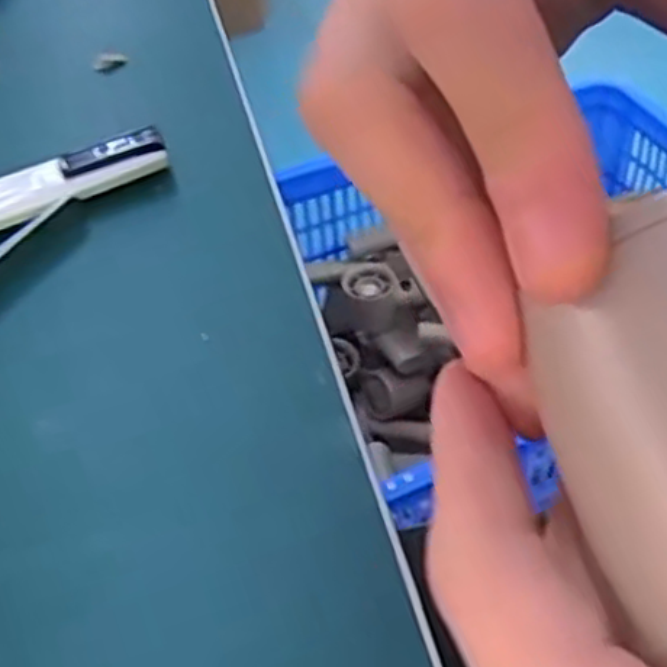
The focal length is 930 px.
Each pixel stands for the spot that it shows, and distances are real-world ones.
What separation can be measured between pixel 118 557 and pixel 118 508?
14mm

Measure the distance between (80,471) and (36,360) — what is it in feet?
0.12

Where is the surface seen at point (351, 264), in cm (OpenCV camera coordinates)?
(2.0, -7.6, 101.1)

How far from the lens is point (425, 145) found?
0.14m

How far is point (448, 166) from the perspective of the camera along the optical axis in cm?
14.2

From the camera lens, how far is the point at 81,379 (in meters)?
0.25

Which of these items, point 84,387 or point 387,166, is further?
point 84,387

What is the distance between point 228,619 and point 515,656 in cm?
10.2

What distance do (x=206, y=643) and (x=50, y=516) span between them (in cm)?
5.0

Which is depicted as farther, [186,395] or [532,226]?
[186,395]

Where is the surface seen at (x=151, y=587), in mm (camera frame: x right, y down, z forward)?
(-40, 56, 213)

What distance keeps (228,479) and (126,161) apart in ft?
0.36

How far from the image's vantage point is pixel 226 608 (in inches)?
8.32

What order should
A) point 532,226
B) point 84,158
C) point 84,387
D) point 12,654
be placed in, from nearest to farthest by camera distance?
point 532,226
point 12,654
point 84,387
point 84,158

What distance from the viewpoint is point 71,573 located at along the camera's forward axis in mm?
214

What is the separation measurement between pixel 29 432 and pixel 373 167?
0.14 metres

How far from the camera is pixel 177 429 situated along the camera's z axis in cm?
24.5

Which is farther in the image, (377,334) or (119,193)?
(377,334)

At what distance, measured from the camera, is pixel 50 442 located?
0.24 m

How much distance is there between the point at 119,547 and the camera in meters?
0.22

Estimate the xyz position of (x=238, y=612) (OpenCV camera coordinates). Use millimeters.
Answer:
(-21, 61, 211)

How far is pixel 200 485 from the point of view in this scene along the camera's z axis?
0.23 m

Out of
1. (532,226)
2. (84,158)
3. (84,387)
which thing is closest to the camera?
(532,226)
